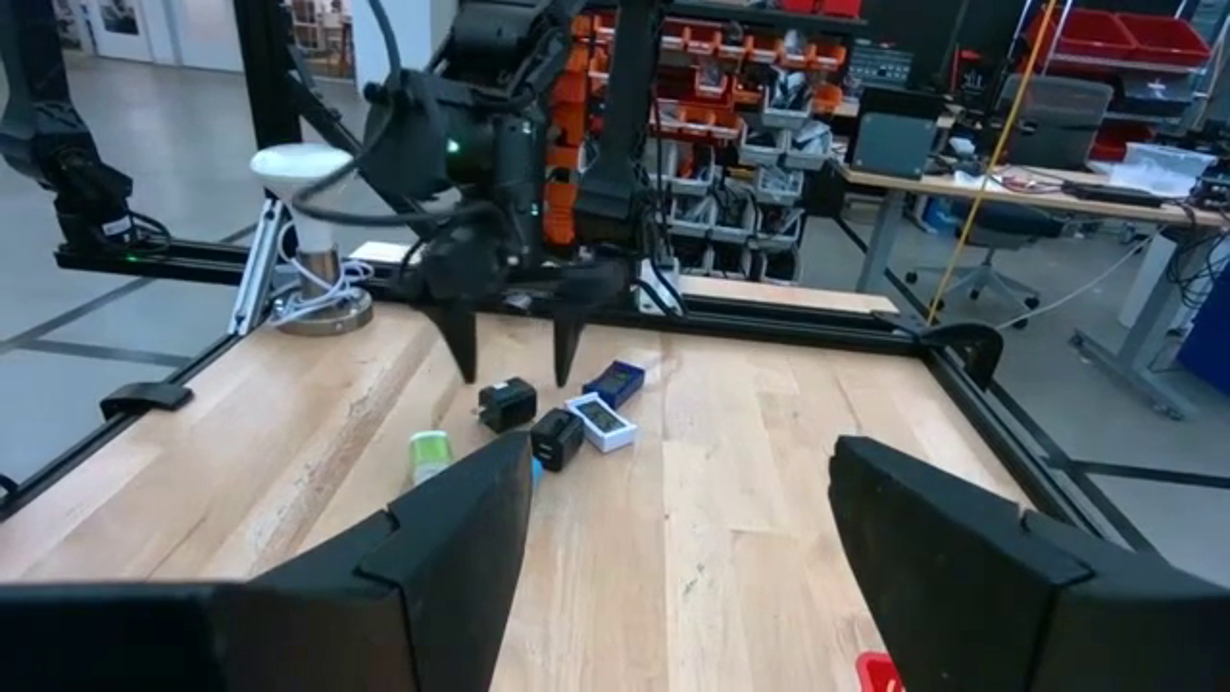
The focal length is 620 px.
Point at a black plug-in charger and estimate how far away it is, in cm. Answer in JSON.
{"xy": [510, 396], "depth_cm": 51.4}
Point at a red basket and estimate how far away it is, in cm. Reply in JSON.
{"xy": [1167, 39], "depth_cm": 372.3}
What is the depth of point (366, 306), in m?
0.662
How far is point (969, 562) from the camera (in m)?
0.069
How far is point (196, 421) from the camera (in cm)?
49.1
